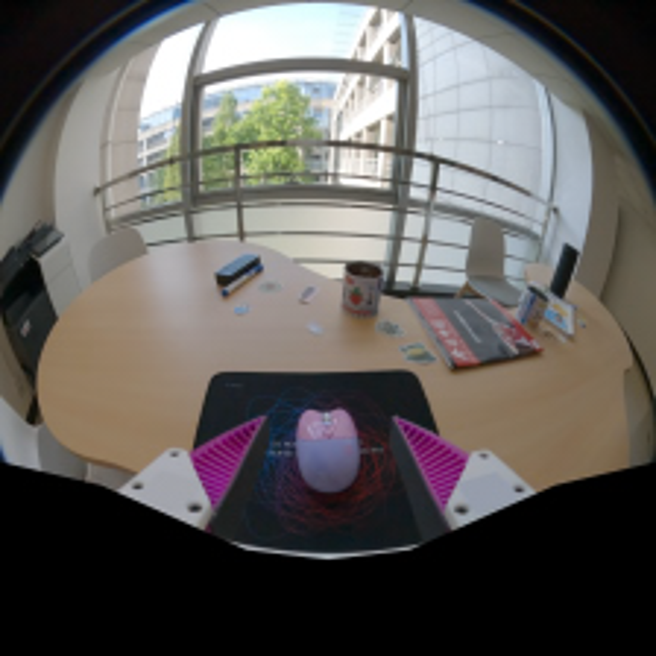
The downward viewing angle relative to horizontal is 37°.
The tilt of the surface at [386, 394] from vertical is 89°.
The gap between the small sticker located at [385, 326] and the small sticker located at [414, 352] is 2.9 cm.
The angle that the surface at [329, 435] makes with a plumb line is 72°.
